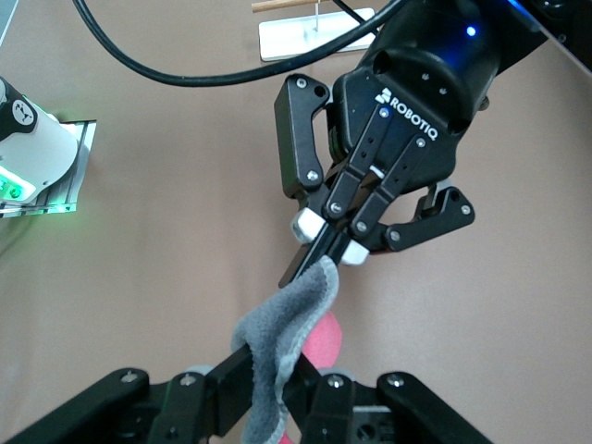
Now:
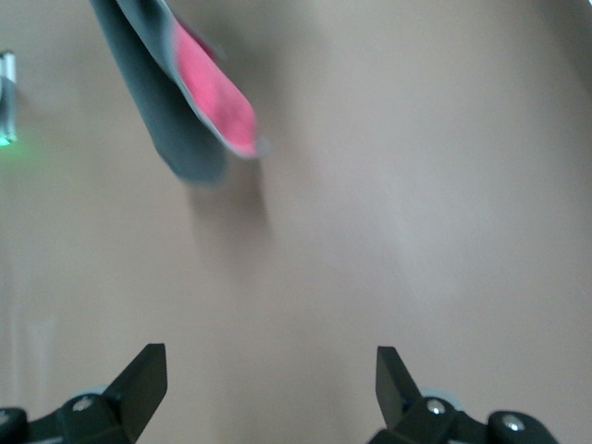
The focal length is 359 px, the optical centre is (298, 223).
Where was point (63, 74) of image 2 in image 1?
[142, 154]
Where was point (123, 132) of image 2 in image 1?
[193, 232]
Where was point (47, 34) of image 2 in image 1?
[135, 112]
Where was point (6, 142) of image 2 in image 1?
[65, 210]
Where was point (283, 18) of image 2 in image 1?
hidden
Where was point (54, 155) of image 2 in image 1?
[111, 237]
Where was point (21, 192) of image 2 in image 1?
[64, 269]
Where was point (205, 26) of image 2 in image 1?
hidden
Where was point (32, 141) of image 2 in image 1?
[92, 215]
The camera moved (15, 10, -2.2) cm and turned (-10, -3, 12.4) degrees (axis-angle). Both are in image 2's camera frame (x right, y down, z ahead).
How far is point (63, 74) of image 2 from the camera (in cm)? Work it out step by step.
In image 1: (142, 154)
Lens distortion: small
Corrected for the turn = (142, 154) rotated by (10, 3, -12.4) degrees = (140, 124)
Parallax in x = 140 - 63 = 77 px
Pixels from centre = 140 - 298 = -158 px
Depth = (focal length * move right - pixels from centre * move ahead) / parallax = (359 * 15 - (-158) * (-2.2)) / 77 = (5385 - 347.6) / 77 = 5037.4 / 77 = 65.4 cm
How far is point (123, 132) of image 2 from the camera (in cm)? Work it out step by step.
In image 1: (193, 232)
Lens distortion: small
Corrected for the turn = (193, 232) rotated by (10, 3, -12.4) degrees = (210, 190)
Parallax in x = 210 - 123 = 87 px
Pixels from centre = 210 - 298 = -88 px
Depth = (focal length * move right - pixels from centre * move ahead) / parallax = (359 * 15 - (-88) * (-2.2)) / 87 = (5385 - 193.6) / 87 = 5191.4 / 87 = 59.7 cm
